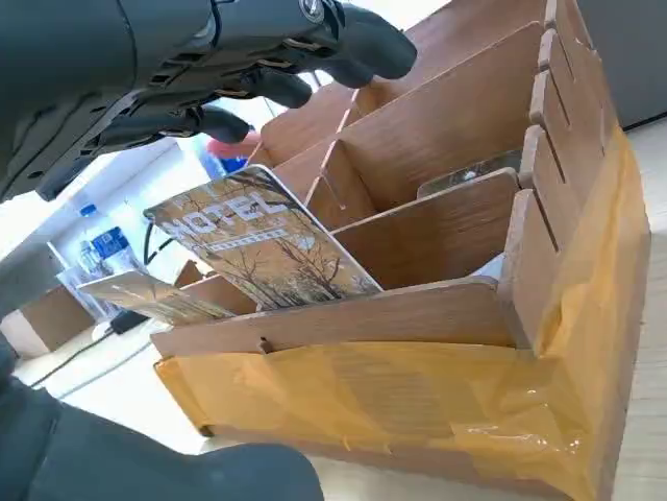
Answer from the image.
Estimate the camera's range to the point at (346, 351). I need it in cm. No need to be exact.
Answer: 15 cm
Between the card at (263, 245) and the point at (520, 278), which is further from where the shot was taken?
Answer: the card at (263, 245)
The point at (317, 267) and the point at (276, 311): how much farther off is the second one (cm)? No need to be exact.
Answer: 3 cm
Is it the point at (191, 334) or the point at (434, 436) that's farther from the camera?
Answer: the point at (191, 334)
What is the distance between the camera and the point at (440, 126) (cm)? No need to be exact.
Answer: 21 cm
